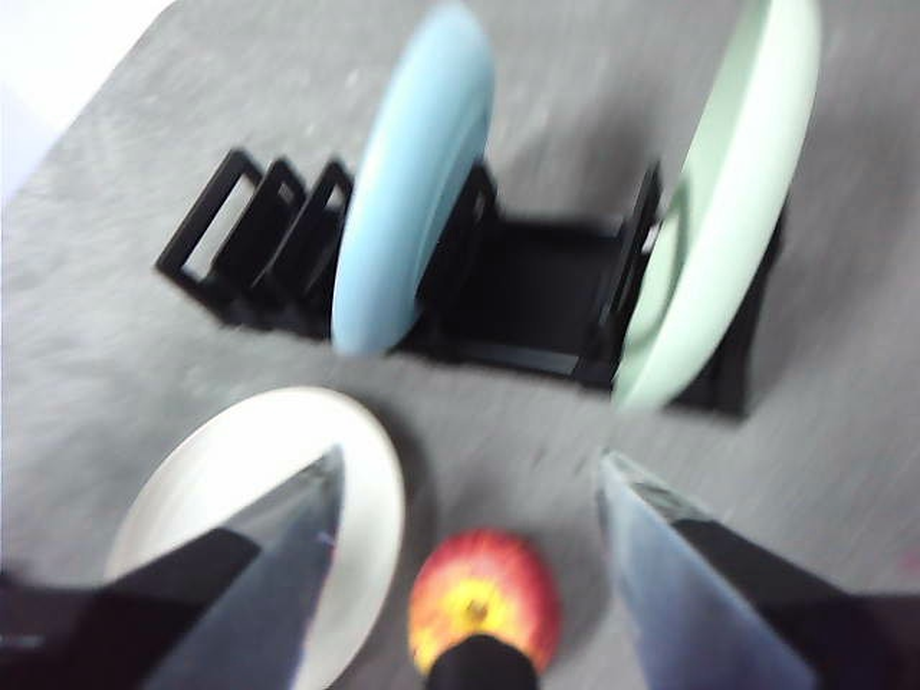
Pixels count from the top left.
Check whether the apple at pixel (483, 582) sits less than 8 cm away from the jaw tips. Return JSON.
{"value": false}
